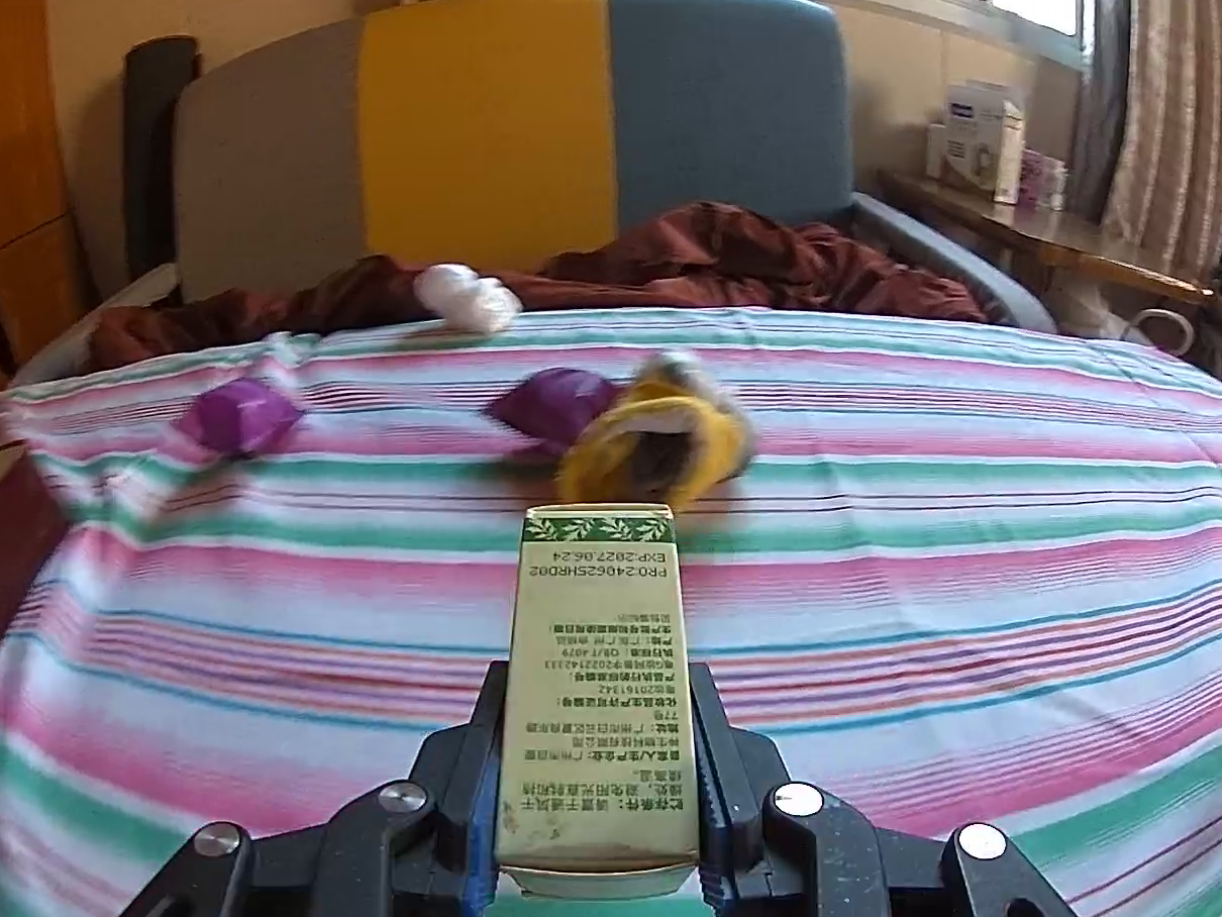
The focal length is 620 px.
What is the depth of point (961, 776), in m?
0.14
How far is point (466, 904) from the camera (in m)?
0.07
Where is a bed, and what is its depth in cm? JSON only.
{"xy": [952, 538], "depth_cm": 22.3}
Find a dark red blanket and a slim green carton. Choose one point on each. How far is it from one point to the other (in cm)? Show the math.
Dark red blanket: at (750, 256), depth ≈ 54.9 cm
Slim green carton: at (594, 680), depth ≈ 9.9 cm
Offset across the image ≈ 31.6 cm
Depth offset = 54.9 - 9.9 = 45.0 cm
Distance = sqrt(offset across the image^2 + depth offset^2) = sqrt(31.6^2 + 45.0^2) = 55.0 cm
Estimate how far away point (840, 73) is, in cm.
72.2
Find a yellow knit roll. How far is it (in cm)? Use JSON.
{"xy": [659, 442], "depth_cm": 21.5}
